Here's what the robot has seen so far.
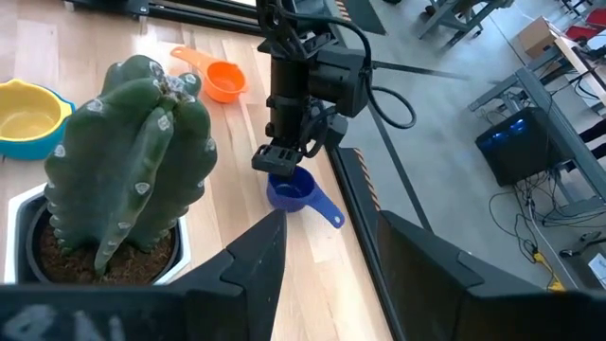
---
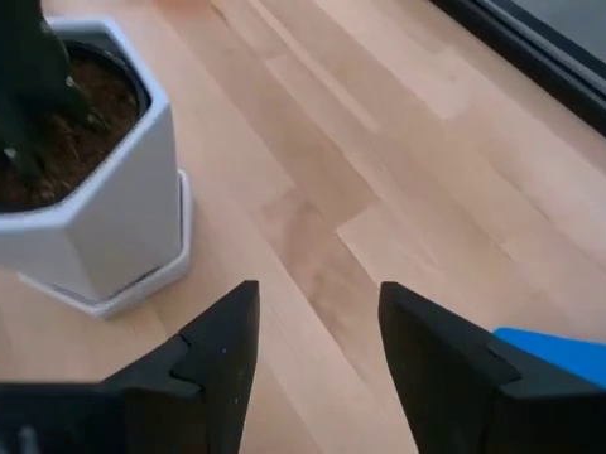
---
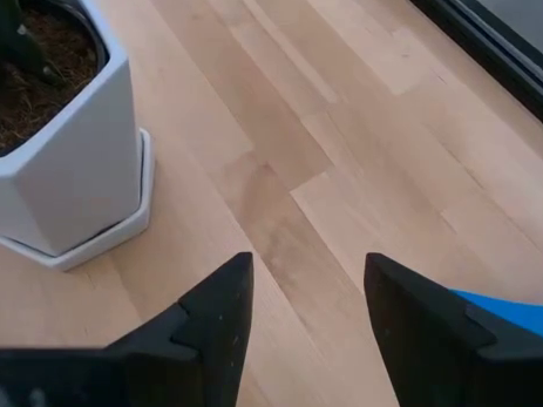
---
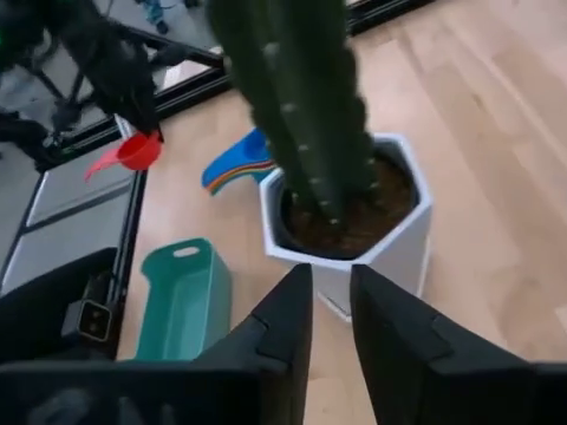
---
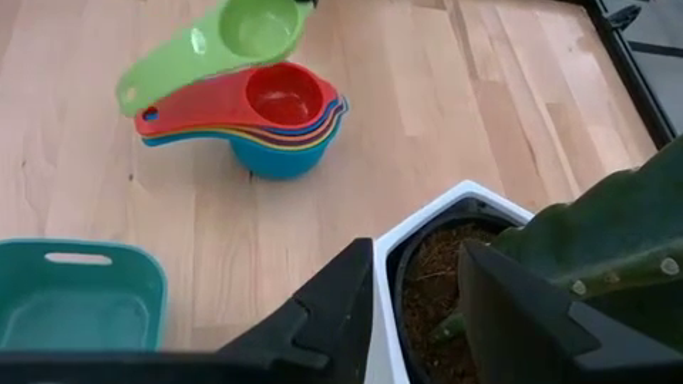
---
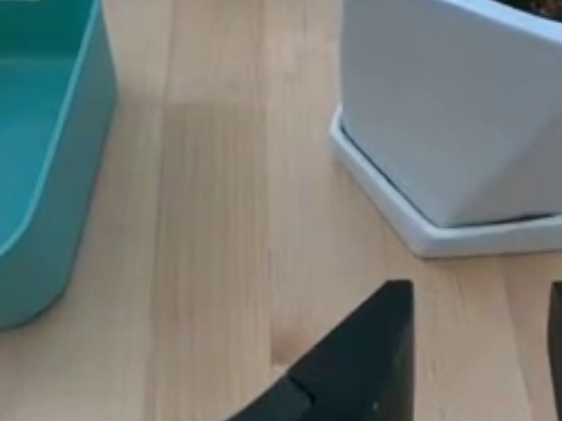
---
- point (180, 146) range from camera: 0.34 metres
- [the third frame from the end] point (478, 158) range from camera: 0.43 metres
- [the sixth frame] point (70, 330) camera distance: 0.30 metres
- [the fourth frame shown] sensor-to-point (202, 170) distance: 0.62 metres
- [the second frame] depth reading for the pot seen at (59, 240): 0.17 metres
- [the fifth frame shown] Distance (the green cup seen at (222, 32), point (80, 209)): 0.16 metres
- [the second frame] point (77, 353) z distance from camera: 0.27 metres
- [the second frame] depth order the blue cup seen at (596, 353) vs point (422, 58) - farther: point (422, 58)
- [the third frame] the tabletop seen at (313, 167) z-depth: 0.32 metres
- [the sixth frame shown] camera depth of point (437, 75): 0.21 metres
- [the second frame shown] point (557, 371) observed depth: 0.06 metres
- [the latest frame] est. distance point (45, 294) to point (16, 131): 0.09 metres
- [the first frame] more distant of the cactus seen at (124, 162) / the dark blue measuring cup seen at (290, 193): the dark blue measuring cup
